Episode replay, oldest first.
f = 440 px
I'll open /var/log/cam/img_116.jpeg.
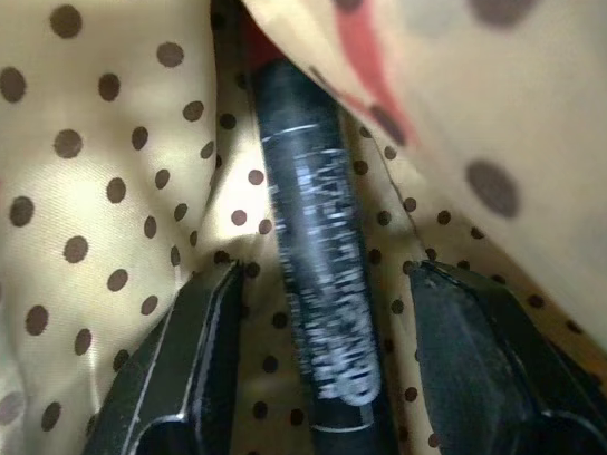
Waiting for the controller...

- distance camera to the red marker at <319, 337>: 0.092 meters
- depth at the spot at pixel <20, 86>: 0.059 meters
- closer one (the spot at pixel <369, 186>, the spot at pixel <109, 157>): the spot at pixel <109, 157>
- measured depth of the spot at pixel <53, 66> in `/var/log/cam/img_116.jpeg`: 0.062 meters
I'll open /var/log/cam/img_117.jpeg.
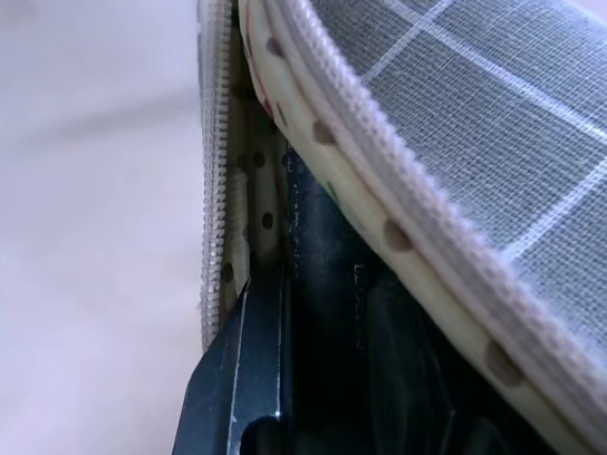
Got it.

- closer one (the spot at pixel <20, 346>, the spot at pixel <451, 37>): the spot at pixel <451, 37>
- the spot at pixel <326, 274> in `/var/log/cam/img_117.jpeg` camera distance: 0.080 meters
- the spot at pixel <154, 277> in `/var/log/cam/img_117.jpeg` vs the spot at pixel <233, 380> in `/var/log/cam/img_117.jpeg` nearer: the spot at pixel <233, 380> in `/var/log/cam/img_117.jpeg`
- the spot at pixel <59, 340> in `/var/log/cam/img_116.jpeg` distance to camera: 0.066 meters
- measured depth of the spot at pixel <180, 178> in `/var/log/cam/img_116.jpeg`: 0.081 meters
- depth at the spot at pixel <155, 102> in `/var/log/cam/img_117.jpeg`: 0.156 meters
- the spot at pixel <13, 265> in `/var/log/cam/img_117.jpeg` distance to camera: 0.141 meters
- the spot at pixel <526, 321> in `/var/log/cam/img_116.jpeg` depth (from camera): 0.074 meters
